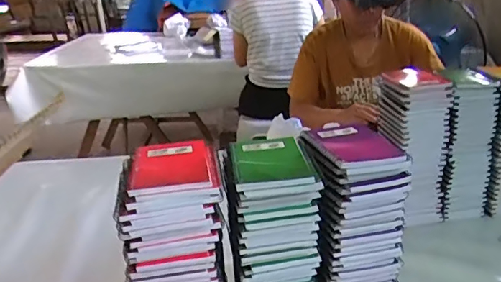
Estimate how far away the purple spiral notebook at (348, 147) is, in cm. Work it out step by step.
Edges: (301, 134), (407, 158)
Physical span: about 13.1 cm
Apparent span = sqrt((407 - 301)^2 + (158 - 134)^2) = 109 px
Focal length: about 480 px
Depth = focal length * physical span / apparent span = 480 * 13.1 / 109 = 57.7 cm
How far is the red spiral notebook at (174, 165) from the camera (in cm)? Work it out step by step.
Edges: (129, 175), (215, 165)
Physical span: about 9.5 cm
Apparent span = sqrt((215 - 129)^2 + (175 - 165)^2) = 87 px
Depth = focal length * physical span / apparent span = 480 * 9.5 / 87 = 52.4 cm
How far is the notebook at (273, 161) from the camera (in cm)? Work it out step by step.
Edges: (233, 170), (310, 161)
Physical span: about 8.7 cm
Apparent span = sqrt((310 - 233)^2 + (170 - 161)^2) = 78 px
Depth = focal length * physical span / apparent span = 480 * 8.7 / 78 = 53.5 cm
